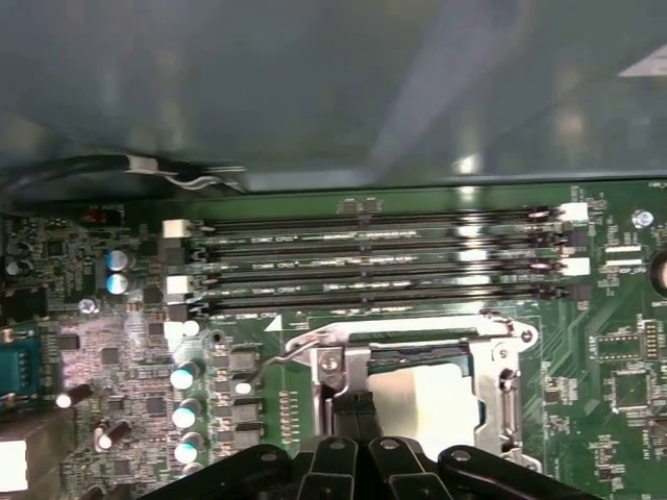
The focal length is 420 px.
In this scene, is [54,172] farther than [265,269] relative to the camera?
No

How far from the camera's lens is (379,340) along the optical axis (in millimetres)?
166

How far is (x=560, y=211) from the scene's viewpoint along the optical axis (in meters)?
0.155

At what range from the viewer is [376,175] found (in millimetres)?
153

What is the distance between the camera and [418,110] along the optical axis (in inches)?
3.35

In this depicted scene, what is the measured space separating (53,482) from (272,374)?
0.305ft

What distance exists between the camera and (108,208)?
0.163m

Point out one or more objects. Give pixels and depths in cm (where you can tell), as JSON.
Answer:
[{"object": "chip", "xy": [439, 400], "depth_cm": 16.1}, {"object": "cover", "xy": [503, 386], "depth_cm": 16.4}, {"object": "wire lever", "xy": [289, 355]}]

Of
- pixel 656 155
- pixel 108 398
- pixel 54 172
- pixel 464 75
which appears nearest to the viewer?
pixel 464 75

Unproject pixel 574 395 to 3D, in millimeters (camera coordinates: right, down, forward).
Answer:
(102, 59, 172)

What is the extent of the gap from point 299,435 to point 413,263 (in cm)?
8.4

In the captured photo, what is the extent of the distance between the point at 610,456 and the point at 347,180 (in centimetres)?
16.0

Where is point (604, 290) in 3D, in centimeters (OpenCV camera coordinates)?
(11.5, 1.5, 17.2)

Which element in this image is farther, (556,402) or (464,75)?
(556,402)

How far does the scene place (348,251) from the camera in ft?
0.544

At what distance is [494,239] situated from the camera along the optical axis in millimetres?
167

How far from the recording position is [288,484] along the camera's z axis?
9.7 centimetres

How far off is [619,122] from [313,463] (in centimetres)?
10.8
